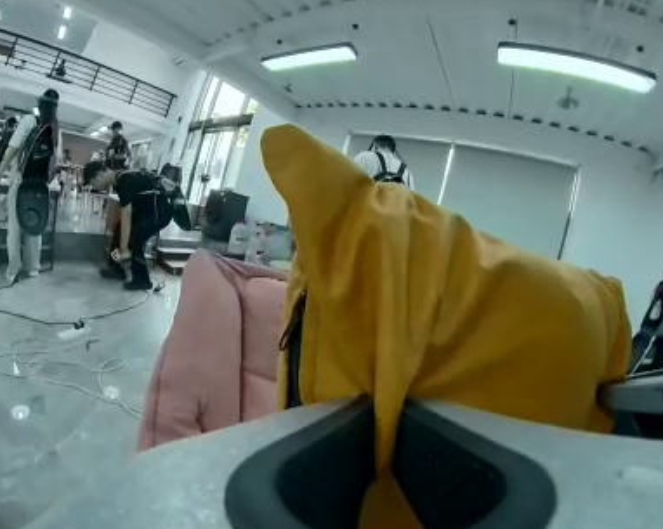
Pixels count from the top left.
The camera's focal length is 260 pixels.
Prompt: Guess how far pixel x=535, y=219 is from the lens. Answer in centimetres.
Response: Depth: 276.4cm.

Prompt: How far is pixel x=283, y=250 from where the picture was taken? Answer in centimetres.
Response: Pixel x=283, y=250 sits about 383.1cm away.

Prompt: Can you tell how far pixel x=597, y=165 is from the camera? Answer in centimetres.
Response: Its depth is about 216.5cm.

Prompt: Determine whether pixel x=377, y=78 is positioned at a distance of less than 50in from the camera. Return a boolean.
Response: false

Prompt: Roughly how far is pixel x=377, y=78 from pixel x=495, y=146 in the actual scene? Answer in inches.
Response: Somewhere around 71.1in.

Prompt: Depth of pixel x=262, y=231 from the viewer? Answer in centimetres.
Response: About 416.3cm from the camera.

